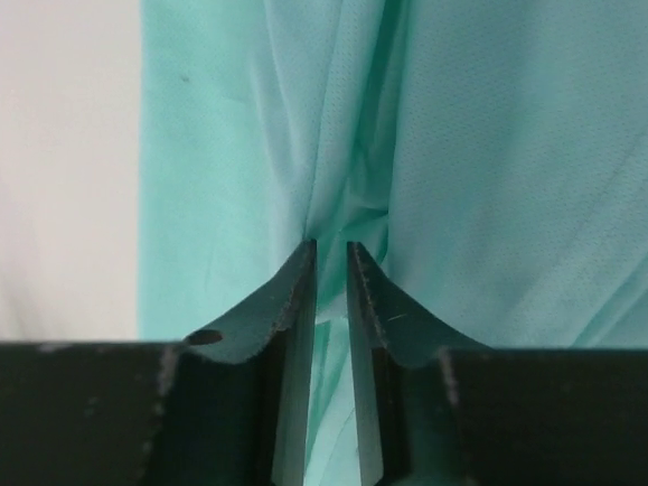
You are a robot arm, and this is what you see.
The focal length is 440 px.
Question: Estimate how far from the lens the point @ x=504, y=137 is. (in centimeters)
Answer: It's 14.3 centimetres away.

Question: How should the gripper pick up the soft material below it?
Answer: Pinch a raised fold gently between the fingertips and lift slowly so it doesn't slip or snag.

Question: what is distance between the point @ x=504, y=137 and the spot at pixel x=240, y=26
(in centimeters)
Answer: The distance is about 10.4 centimetres.

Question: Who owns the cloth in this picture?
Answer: Can't tell from the photo.

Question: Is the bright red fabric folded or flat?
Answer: The fabric is teal, not red; it has folds.

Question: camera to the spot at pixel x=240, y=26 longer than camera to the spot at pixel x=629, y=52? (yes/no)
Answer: yes

